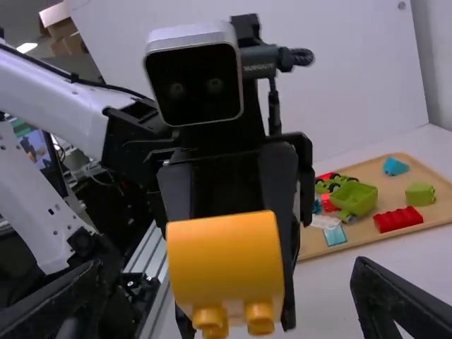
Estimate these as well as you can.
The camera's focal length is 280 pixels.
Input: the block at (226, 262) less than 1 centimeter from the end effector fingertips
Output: no
